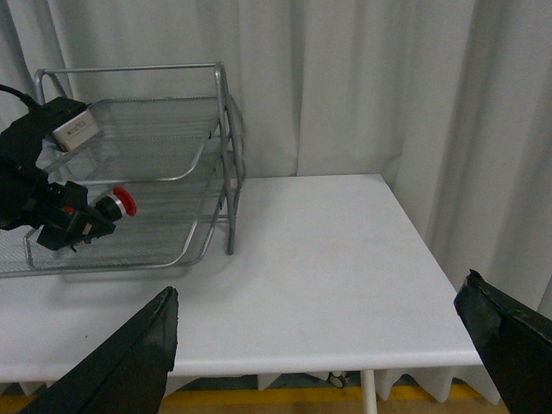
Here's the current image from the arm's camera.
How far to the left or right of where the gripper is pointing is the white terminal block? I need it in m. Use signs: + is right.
-0.197
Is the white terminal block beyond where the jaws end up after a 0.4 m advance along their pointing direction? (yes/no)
no
